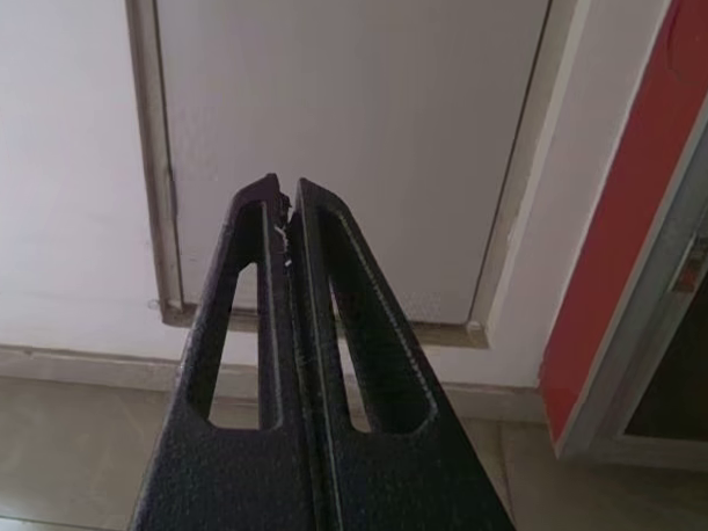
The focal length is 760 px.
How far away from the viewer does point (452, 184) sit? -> About 1167 mm
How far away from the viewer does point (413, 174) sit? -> About 1152 mm
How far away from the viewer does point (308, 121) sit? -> About 1085 mm
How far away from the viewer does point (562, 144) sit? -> About 1081 mm
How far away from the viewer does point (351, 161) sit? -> About 1134 mm
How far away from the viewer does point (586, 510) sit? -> About 1362 mm
